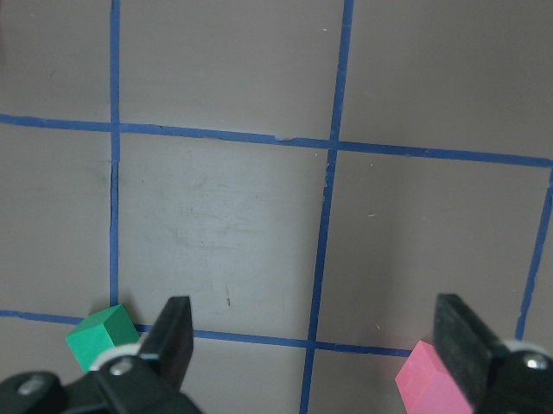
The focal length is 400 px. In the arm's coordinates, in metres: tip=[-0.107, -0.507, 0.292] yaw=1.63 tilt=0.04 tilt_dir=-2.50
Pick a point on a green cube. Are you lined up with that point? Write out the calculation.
Green cube: pixel (106, 329)
Going straight down, the gripper lands at: (305, 195)
Gap right in the image: about -0.209 m
Gap up in the image: about -0.134 m
Image right, in the arm's axes = (cos(yaw), sin(yaw)) = (cos(1.63), sin(1.63)) = (-0.059, 0.998)
Image up, in the arm's axes = (-sin(yaw), cos(yaw)) = (-0.998, -0.059)
Move = gap right * image right + gap up * image up = -0.209 * (-0.059, 0.998) + (-0.134) * (-0.998, -0.059) = (0.146, -0.201) m
New position = tip + move = (-0.107, -0.507) + (0.146, -0.201) = (0.039, -0.708) m
Length of the move = sqrt(0.146^2 + (-0.201)^2) = 0.248 m
Lined up (within 0.02 m)? 0.248 >= 0.02, so no
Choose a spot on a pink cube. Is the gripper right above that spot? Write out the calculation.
Pink cube: pixel (429, 392)
Going straight down, the gripper lands at: (305, 195)
Gap right in the image: about 0.123 m
Gap up in the image: about -0.191 m
Image right, in the arm's axes = (cos(yaw), sin(yaw)) = (cos(1.63), sin(1.63)) = (-0.059, 0.998)
Image up, in the arm's axes = (-sin(yaw), cos(yaw)) = (-0.998, -0.059)
Move = gap right * image right + gap up * image up = 0.123 * (-0.059, 0.998) + (-0.191) * (-0.998, -0.059) = (0.183, 0.134) m
New position = tip + move = (-0.107, -0.507) + (0.183, 0.134) = (0.076, -0.373) m
Length of the move = sqrt(0.183^2 + 0.134^2) = 0.227 m
Lined up (within 0.02 m)? 0.227 >= 0.02, so no
